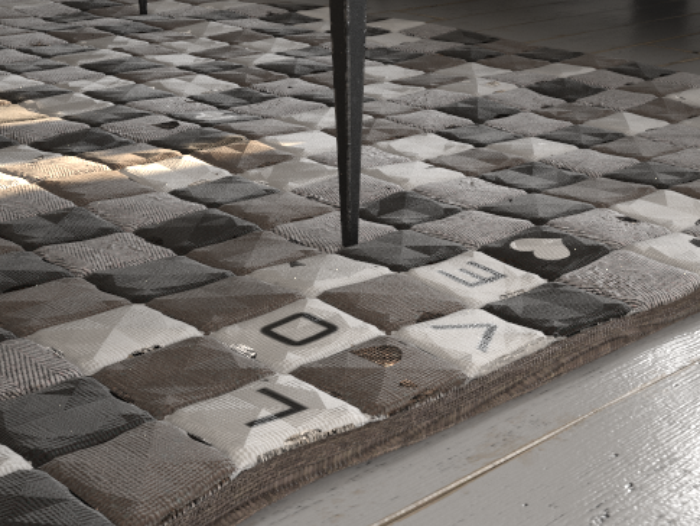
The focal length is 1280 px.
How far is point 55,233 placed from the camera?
133 centimetres

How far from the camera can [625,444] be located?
93 cm

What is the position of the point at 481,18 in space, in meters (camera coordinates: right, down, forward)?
(0.29, -0.54, 2.81)

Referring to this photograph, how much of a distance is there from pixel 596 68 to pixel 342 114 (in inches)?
41.5

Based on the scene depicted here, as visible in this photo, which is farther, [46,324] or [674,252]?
[674,252]

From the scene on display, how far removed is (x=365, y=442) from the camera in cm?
90

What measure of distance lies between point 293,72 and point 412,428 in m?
1.28

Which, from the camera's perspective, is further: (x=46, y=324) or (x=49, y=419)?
(x=46, y=324)

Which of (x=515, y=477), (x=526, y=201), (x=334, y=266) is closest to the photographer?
(x=515, y=477)

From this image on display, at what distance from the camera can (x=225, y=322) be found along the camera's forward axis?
1.09m

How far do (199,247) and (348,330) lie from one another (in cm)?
29

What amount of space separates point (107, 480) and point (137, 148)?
0.88 metres

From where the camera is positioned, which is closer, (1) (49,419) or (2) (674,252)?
(1) (49,419)

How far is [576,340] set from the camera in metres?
1.07

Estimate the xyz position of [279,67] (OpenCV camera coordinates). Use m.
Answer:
(-0.12, -0.33, 2.16)

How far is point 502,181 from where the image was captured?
1529 mm

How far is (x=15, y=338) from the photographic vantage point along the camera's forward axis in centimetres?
108

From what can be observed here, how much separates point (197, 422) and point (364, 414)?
12 cm

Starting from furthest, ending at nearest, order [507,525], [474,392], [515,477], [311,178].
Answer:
[311,178] > [474,392] > [515,477] > [507,525]

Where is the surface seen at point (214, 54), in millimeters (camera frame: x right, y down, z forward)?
(-241, -374, 2310)

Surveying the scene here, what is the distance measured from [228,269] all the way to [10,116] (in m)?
0.73

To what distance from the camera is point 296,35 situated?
2.47 meters

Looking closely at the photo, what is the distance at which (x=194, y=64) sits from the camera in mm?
2212
